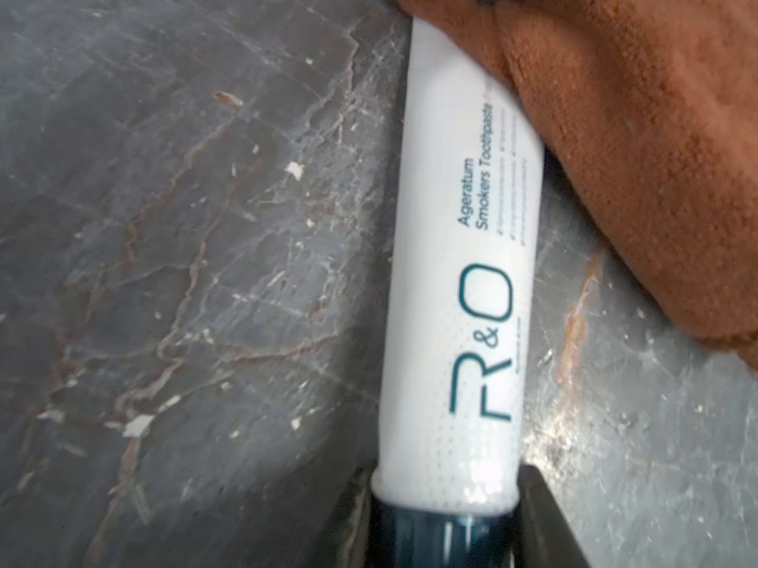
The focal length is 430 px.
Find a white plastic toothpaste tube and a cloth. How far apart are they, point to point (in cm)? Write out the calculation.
White plastic toothpaste tube: pixel (473, 153), depth ≈ 10.3 cm
Cloth: pixel (679, 76), depth ≈ 10.4 cm
Offset across the image ≈ 5.3 cm
Depth offset = 10.4 - 10.3 = 0.1 cm
Distance = sqrt(offset across the image^2 + depth offset^2) = sqrt(5.3^2 + 0.1^2) = 5.3 cm
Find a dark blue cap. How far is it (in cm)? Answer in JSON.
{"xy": [439, 558], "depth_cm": 7.3}
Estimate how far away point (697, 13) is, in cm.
11.6
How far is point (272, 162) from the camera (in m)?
0.114
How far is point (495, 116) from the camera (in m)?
0.108
